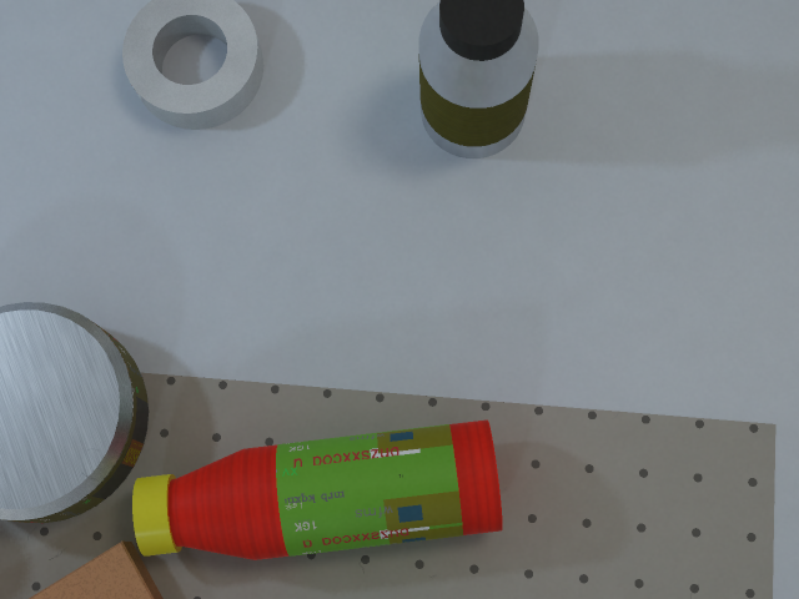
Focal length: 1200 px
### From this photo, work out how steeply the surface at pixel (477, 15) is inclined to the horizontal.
0 deg

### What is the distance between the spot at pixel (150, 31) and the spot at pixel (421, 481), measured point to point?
225 millimeters

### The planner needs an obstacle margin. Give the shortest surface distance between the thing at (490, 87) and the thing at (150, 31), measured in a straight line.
70 millimeters

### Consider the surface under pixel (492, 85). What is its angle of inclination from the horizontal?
63 deg

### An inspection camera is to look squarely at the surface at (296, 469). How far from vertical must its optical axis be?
26 deg

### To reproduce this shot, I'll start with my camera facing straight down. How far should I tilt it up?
13 deg

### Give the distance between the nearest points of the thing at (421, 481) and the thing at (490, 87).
115 millimeters

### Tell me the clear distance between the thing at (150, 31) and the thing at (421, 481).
143 millimeters

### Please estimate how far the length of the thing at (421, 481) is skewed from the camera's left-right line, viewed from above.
7 deg

